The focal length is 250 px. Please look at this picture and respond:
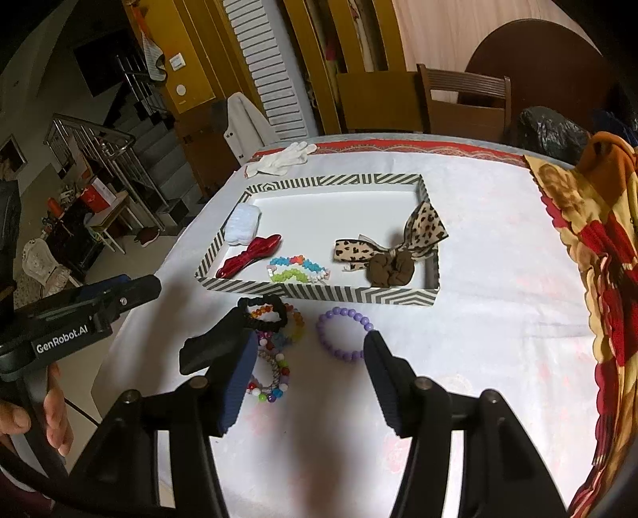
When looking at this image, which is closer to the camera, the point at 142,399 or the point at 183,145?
the point at 142,399

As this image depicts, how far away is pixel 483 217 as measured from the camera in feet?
1.031

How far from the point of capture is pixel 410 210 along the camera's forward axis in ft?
1.168

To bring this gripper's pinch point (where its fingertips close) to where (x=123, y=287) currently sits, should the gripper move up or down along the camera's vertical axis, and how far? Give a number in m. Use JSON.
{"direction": "up", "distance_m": 0.027}

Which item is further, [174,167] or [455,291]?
[174,167]

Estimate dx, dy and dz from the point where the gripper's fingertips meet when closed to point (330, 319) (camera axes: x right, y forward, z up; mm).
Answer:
(25, 154, -18)

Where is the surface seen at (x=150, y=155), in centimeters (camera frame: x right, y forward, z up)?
(-184.5, 217.7, 137.7)

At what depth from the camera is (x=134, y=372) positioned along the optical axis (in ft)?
0.989

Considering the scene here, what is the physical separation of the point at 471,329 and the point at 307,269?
225 mm

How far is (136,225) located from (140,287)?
2985 millimetres

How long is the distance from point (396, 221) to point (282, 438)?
0.329m

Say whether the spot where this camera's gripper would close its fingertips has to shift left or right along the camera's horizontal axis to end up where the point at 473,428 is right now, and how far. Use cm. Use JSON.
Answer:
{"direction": "right", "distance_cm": 5.4}

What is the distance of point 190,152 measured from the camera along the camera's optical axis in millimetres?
1045

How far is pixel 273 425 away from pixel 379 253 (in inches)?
9.03

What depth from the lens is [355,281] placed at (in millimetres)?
305

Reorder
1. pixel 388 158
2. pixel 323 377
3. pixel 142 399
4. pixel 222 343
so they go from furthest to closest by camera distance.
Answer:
pixel 388 158
pixel 222 343
pixel 323 377
pixel 142 399

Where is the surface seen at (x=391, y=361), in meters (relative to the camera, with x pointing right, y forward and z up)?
(0.033, 0.089, -0.036)

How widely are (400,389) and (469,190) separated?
430 mm

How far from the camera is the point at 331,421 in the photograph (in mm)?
212

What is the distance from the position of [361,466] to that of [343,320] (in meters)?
0.166

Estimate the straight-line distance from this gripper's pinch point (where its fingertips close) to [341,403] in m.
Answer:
0.138

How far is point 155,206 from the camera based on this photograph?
205.9 cm

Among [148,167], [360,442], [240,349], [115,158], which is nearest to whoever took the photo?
[240,349]

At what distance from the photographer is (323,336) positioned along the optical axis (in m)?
0.272

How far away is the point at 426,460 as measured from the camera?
0.043 m

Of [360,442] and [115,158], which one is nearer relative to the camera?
[360,442]

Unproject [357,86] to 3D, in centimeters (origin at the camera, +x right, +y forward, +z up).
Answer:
(20.4, 77.9, 77.2)
